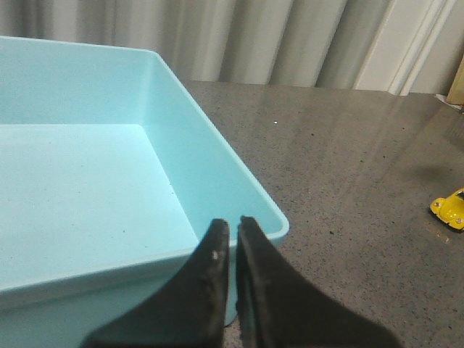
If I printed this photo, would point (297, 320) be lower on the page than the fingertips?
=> yes
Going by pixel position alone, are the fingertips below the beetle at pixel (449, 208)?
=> yes
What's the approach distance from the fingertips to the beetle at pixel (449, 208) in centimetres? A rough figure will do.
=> 31cm
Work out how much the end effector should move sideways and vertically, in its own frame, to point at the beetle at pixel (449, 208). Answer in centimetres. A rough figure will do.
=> 28cm right, 15cm down
